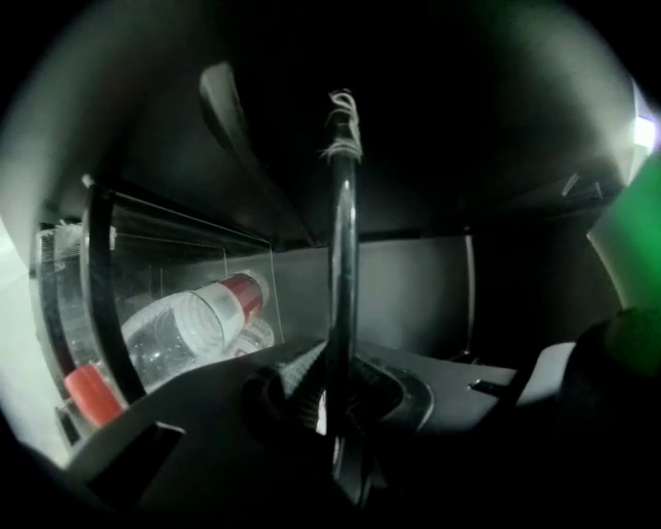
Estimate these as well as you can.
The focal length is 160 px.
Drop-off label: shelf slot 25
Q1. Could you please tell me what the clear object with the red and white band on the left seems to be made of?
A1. Clear plastic

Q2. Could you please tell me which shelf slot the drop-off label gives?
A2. The label gives shelf slot 25.

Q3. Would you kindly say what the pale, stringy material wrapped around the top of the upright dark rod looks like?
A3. It looks like string or thread wound around the rod.

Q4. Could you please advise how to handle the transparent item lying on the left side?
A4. Please grip it gently so that its thin walls aren't crushed.

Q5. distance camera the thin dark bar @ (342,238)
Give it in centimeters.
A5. Roughly 7.6 cm

